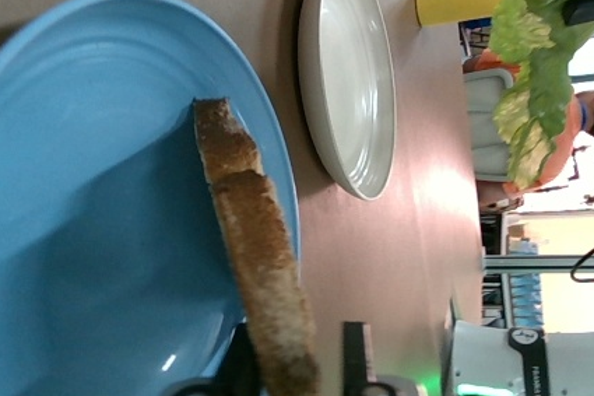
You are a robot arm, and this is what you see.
Give the along-axis distance from the fingertip plane to the blue plate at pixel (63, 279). No need to be exact. Say it as you would aloud.
twelve millimetres

What lateral offset do the fingertips have to make up to be aligned with the blue plate? No need to be exact. Say it as you would aloud.
left by seventy-eight millimetres

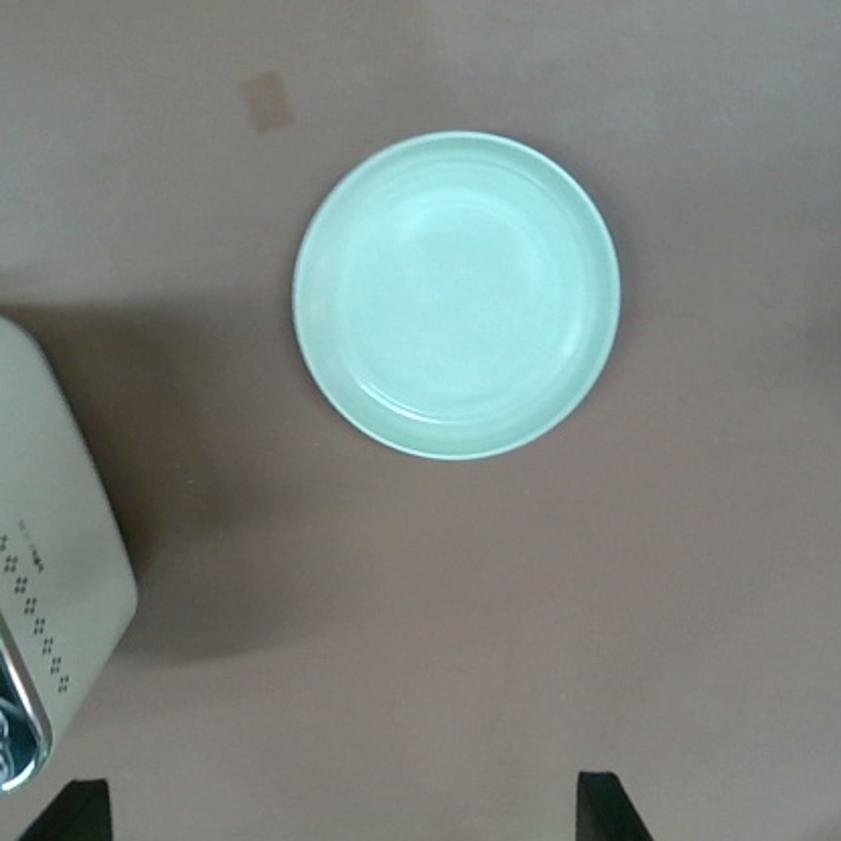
Give the along-axis distance from the fingertip plane to the pale mint-green plate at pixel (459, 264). No need to be exact. Say it as you would aloud.
three hundred forty-two millimetres

What lateral offset do the fingertips have to make up to be aligned with the pale mint-green plate? No need to be exact. Say it as you would aloud.
right by forty-seven millimetres

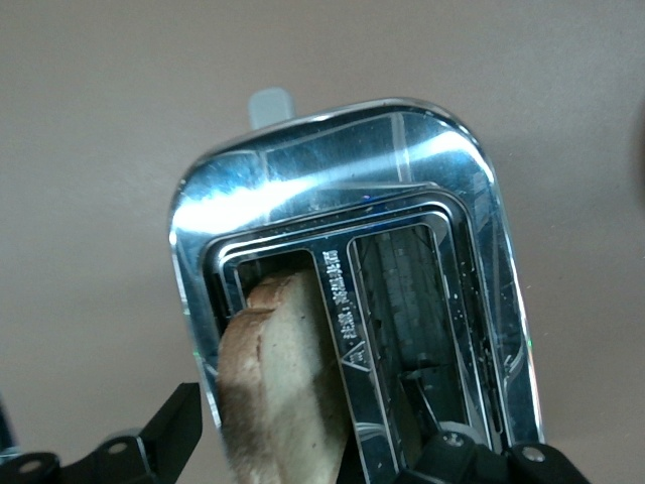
What lateral offset do the fingertips have to make up to be aligned with the bottom bread slice? No need to be exact. Say it as you would aloud.
left by six millimetres

